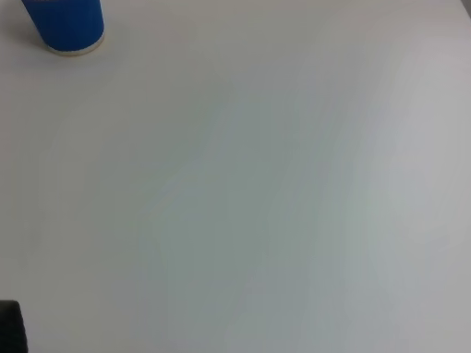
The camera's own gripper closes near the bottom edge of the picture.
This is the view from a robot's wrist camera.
**Question:** To center the gripper on the blue-sleeved paper cup, go left or right?
**Answer:** Left.

**Question:** how far do the fingers have to go forward to get to the blue-sleeved paper cup
Report lengths in cm. Write numbers in words.
**Answer:** Forty centimetres.

